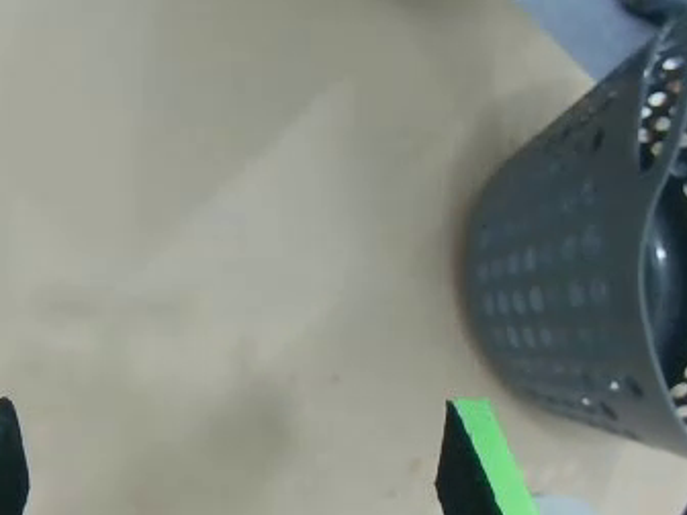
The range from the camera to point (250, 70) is 463 millimetres.
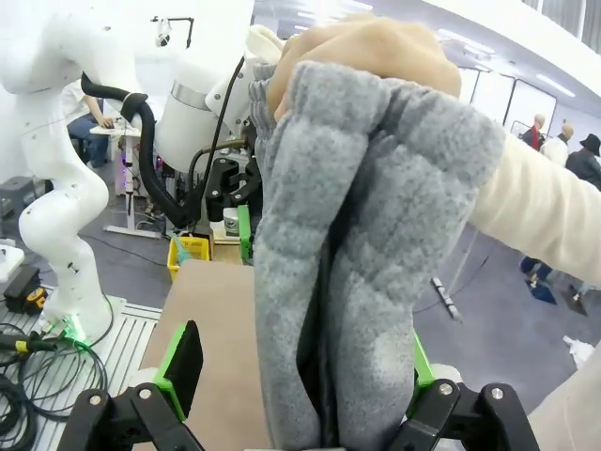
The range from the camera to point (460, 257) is 3087 millimetres.
